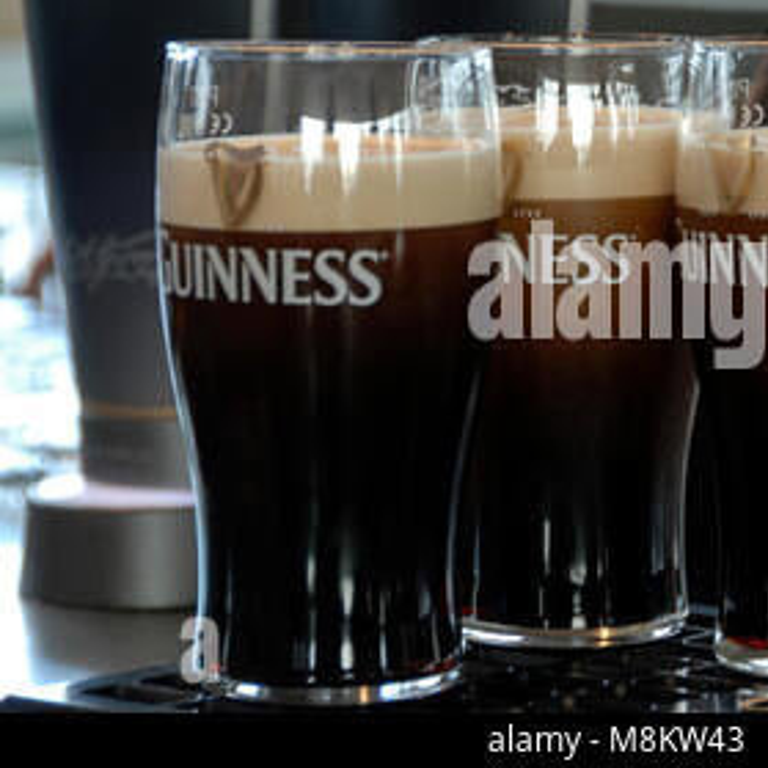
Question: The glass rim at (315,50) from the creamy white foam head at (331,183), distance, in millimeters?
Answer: 34 mm

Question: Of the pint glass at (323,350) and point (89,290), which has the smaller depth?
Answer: The pint glass at (323,350)

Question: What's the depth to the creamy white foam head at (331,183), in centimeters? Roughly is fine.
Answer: 85 cm

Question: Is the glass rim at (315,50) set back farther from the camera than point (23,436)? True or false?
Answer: False

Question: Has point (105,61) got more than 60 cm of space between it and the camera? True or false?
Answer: True

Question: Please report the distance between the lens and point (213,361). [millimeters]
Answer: 861 mm

